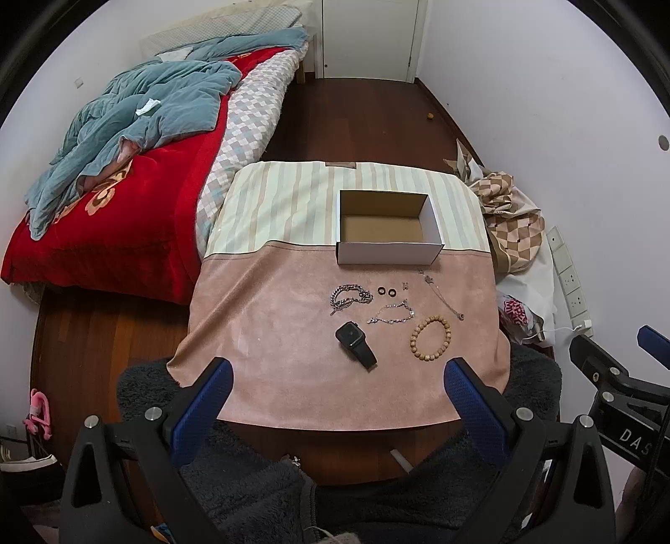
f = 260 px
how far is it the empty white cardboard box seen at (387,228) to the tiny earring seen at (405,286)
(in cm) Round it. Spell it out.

Thirteen centimetres.

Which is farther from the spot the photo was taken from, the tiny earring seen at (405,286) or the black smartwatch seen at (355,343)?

The tiny earring.

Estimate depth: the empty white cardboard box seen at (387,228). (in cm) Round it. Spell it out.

Forty-nine centimetres.

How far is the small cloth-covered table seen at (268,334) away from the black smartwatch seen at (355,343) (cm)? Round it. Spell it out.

Fifteen centimetres.

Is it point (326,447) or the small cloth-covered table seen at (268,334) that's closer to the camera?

The small cloth-covered table seen at (268,334).

